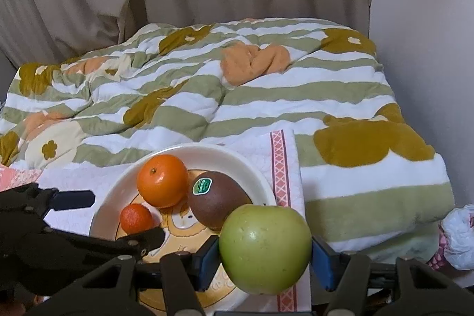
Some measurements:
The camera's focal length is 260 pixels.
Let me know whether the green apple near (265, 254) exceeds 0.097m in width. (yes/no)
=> no
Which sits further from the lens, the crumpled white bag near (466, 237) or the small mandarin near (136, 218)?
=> the crumpled white bag
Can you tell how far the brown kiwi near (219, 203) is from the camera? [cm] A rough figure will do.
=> roughly 23cm
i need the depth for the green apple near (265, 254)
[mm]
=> roughly 113mm
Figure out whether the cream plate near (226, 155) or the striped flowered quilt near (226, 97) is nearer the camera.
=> the cream plate
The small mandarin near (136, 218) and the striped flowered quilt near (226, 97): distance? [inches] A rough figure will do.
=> roughly 21in
